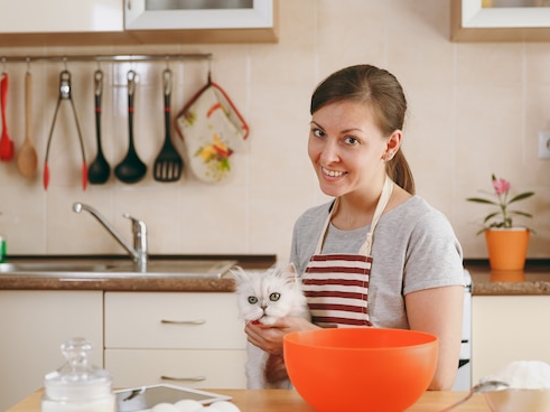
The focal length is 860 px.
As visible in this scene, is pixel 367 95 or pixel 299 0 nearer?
pixel 367 95

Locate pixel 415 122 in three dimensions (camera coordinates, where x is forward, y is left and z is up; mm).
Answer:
(3079, -502, 299)

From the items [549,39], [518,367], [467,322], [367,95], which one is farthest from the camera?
[549,39]

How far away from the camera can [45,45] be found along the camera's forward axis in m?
3.15

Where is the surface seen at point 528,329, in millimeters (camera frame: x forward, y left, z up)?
(2489, -737, -360)

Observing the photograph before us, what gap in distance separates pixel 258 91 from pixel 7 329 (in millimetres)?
1198

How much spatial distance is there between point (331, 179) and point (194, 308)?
3.44 feet

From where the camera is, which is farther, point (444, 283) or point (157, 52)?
point (157, 52)

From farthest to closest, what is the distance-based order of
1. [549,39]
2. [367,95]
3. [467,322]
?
[549,39]
[467,322]
[367,95]

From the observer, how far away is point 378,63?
10.1 ft

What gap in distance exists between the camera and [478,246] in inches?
121

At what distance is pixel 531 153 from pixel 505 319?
805 millimetres

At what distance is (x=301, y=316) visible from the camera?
159cm

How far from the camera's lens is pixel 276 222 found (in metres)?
3.11

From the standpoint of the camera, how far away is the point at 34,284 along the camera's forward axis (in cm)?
255

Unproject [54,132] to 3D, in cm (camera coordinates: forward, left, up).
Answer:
(316, 81, 27)

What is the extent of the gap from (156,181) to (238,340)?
826mm

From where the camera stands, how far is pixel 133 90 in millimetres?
3099

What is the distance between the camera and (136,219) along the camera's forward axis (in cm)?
301

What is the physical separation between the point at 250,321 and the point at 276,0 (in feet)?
5.62

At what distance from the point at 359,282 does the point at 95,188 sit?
172 centimetres

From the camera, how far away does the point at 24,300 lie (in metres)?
2.59

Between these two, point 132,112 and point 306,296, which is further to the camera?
point 132,112
